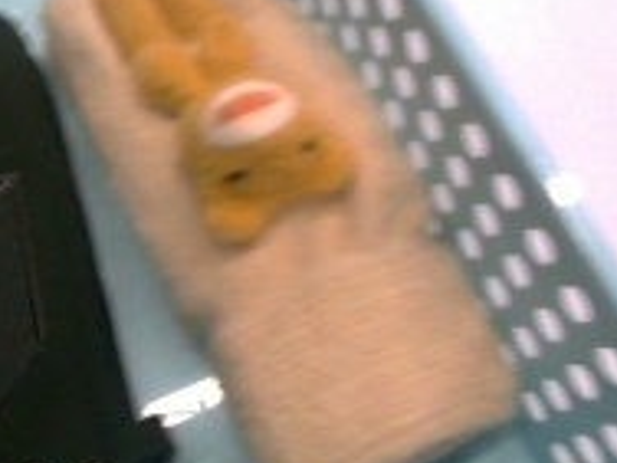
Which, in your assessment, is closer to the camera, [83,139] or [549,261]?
[549,261]

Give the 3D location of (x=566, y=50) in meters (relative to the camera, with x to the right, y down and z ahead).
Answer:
(0.099, -0.069, 0.268)

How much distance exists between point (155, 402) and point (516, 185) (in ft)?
0.381

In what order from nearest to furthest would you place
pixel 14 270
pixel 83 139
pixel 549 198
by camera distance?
pixel 14 270, pixel 549 198, pixel 83 139

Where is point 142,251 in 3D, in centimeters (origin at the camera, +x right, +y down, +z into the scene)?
(-5.1, 0.6, 22.1)

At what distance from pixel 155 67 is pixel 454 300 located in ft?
0.347

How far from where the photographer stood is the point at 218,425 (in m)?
0.202

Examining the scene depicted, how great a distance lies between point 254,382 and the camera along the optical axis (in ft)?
0.560

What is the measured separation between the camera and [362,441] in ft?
0.537

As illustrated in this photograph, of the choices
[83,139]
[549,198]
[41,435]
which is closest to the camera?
[549,198]

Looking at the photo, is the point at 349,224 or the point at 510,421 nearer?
the point at 349,224

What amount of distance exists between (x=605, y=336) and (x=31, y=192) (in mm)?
156

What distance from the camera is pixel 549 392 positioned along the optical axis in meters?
0.178

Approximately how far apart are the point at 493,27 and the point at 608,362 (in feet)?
0.522

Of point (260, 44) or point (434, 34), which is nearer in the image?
point (434, 34)

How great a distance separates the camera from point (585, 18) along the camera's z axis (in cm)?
27.5

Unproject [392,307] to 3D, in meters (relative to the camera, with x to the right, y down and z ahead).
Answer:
(0.021, 0.019, 0.177)

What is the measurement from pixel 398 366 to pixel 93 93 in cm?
12.2

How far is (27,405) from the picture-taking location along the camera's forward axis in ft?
0.581

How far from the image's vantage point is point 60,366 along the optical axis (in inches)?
7.27

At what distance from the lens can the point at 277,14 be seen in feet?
0.722

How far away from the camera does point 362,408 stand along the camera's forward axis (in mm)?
166

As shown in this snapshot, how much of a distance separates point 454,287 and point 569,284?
38 mm
